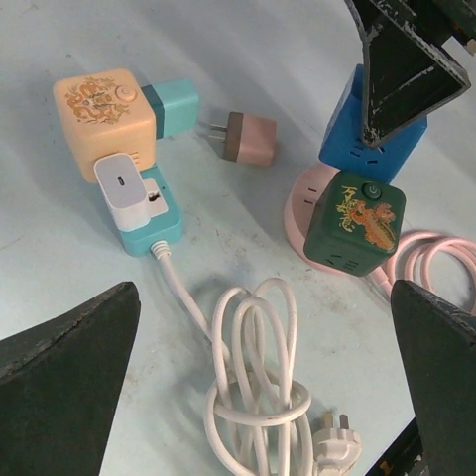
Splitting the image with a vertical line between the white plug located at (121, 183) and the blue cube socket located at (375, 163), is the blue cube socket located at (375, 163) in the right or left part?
right

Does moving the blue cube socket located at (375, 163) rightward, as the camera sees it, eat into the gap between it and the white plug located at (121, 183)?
no

